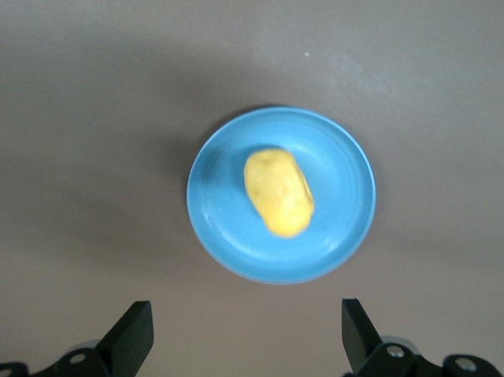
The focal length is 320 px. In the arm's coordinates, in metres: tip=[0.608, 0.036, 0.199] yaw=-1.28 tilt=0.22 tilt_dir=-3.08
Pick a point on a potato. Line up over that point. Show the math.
Potato: at (280, 192)
Where the gripper would land: (263, 201)
Offset right in the picture ≈ 0.016 m
Offset up in the picture ≈ 0.009 m
Picture right, in the arm's axes = (cos(yaw), sin(yaw)) = (cos(-1.28), sin(-1.28)) = (0.287, -0.958)
Picture up, in the arm's axes = (-sin(yaw), cos(yaw)) = (0.958, 0.287)
Move = offset right * picture right + offset up * picture up = 0.016 * (0.287, -0.958) + 0.009 * (0.958, 0.287) = (0.013, -0.013) m
Target = tip + move = (0.608, 0.036) + (0.013, -0.013) = (0.621, 0.023) m
Length of the move = sqrt(0.013^2 + (-0.013)^2) = 0.018 m
Lined up before moving (within 0.02 m)? 0.018 < 0.02, so yes
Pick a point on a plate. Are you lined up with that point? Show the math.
Plate: at (341, 180)
Where the gripper would land: (263, 201)
Offset right in the picture ≈ 0.080 m
Offset up in the picture ≈ 0.007 m
Picture right, in the arm's axes = (cos(yaw), sin(yaw)) = (cos(-1.28), sin(-1.28)) = (0.287, -0.958)
Picture up, in the arm's axes = (-sin(yaw), cos(yaw)) = (0.958, 0.287)
Move = offset right * picture right + offset up * picture up = 0.080 * (0.287, -0.958) + 0.007 * (0.958, 0.287) = (0.030, -0.075) m
Target = tip + move = (0.608, 0.036) + (0.030, -0.075) = (0.638, -0.039) m
Length of the move = sqrt(0.030^2 + (-0.075)^2) = 0.081 m
Lined up (within 0.02 m)? 0.081 >= 0.02, so no
